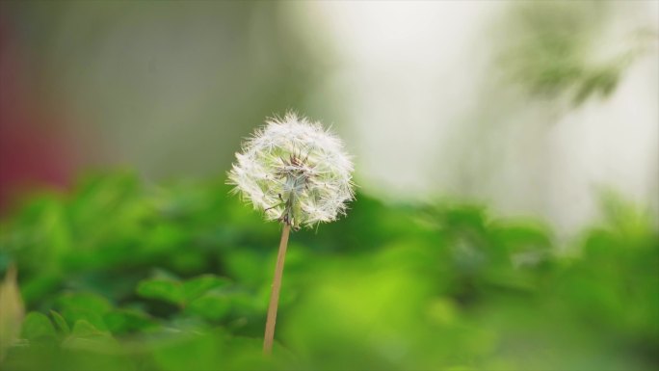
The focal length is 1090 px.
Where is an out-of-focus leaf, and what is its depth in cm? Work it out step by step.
Location: (162, 290)
Endpoints: (138, 285), (184, 295)
Apparent size = √((184 - 138)² + (295 - 285)²) = 47 px
True size ≈ 1.8 cm
Distance from the camera = focal length · true size / apparent size = 1090 · 1.8 / 47 = 41.7 cm
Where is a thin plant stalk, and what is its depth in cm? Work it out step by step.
Location: (276, 292)
Endpoints: (266, 354), (286, 223)
Apparent size = √((286 - 266)² + (354 - 223)²) = 133 px
True size ≈ 3.9 cm
Distance from the camera = focal length · true size / apparent size = 1090 · 3.9 / 133 = 32.0 cm
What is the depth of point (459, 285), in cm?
51.6
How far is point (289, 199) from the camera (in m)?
0.348
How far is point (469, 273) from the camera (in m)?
0.514
